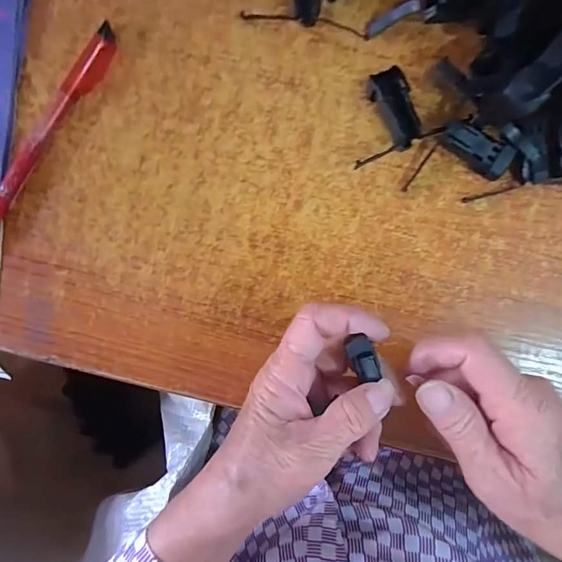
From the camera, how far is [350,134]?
0.283 metres

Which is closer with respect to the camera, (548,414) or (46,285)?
(548,414)

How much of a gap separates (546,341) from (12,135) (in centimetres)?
39.6

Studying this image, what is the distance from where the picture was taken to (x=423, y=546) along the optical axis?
0.257m

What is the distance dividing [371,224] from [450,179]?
2.38 inches

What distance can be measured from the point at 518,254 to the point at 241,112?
21.2 cm

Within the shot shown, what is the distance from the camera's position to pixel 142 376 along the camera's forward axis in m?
0.275

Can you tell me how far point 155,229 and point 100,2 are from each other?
15.3cm

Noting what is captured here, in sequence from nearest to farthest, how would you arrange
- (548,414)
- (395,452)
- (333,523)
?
1. (548,414)
2. (333,523)
3. (395,452)

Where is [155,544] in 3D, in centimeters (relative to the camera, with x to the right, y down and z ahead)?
(-7.1, 14.8, 19.8)

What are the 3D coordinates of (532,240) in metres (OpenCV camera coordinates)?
(0.170, -0.024, 0.278)

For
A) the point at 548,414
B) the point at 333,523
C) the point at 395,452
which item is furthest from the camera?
the point at 395,452

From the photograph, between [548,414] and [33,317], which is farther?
[33,317]

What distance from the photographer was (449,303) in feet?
0.908

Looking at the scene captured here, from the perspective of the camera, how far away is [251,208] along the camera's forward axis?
0.282 metres

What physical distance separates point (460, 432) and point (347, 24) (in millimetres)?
264

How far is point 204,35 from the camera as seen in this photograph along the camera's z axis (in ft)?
0.938

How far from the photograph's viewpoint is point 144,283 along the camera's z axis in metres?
0.280

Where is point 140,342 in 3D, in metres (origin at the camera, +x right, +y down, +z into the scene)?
(-0.103, 0.047, 0.278)

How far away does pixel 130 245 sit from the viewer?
279 millimetres

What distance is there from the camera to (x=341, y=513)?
283mm

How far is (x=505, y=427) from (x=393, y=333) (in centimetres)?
10.4
